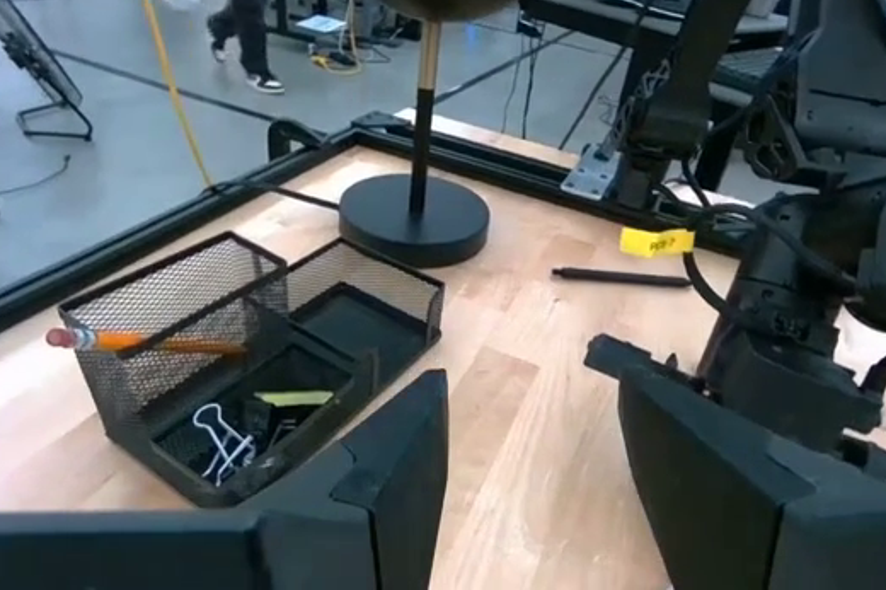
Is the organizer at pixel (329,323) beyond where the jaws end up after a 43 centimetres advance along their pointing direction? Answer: nope
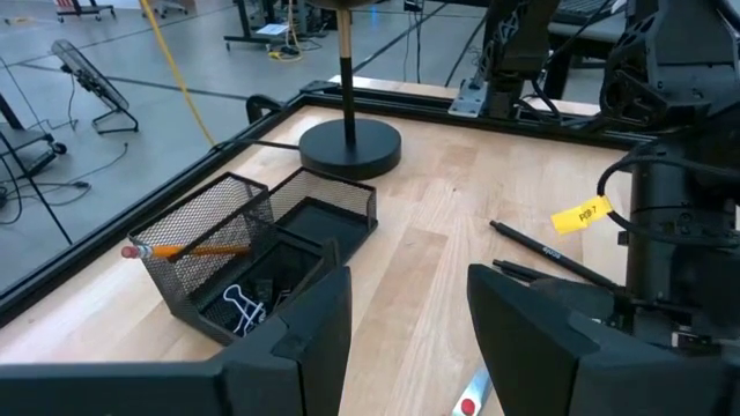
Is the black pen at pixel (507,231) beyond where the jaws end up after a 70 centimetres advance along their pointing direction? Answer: nope
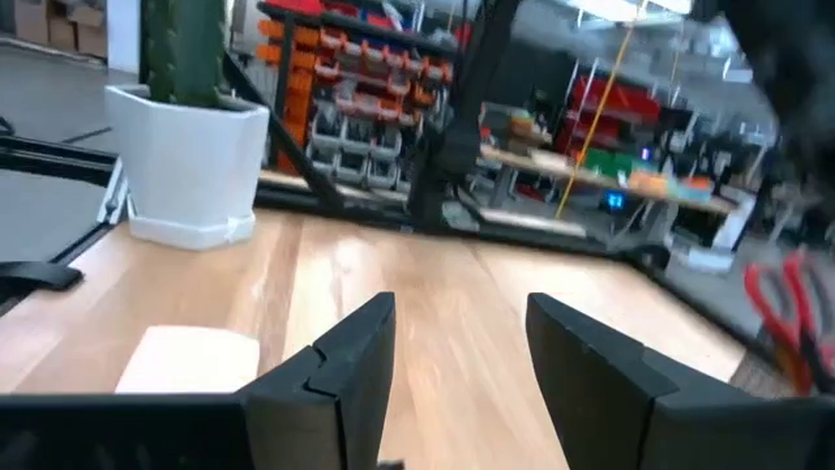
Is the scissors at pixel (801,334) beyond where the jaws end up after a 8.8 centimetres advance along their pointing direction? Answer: yep
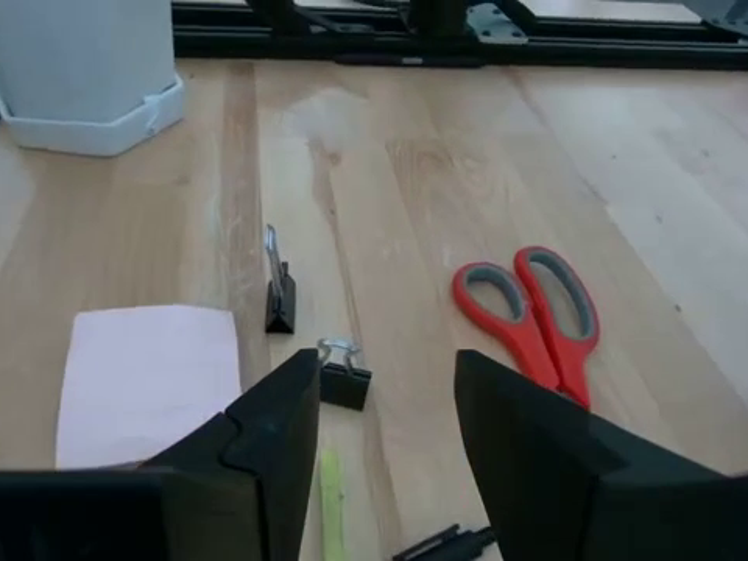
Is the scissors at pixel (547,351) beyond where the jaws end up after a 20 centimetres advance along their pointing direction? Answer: nope
